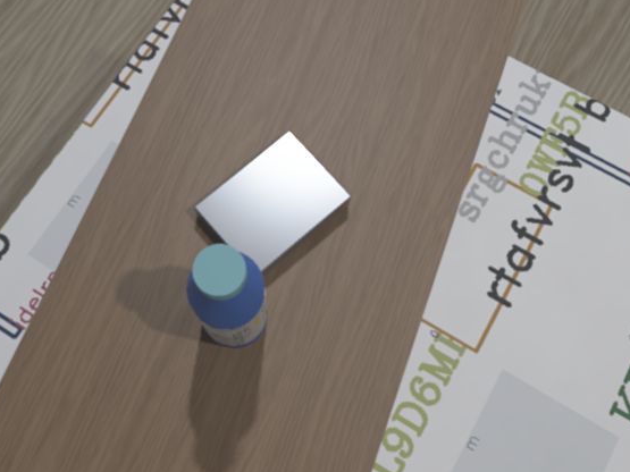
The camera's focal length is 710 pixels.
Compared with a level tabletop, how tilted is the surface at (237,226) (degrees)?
0
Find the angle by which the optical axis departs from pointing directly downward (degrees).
16
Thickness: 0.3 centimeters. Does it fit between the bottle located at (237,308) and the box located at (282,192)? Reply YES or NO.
YES
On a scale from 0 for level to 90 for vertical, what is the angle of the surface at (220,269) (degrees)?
0
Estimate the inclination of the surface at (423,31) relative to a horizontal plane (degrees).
0
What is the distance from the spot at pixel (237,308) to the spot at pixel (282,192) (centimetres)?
15.2
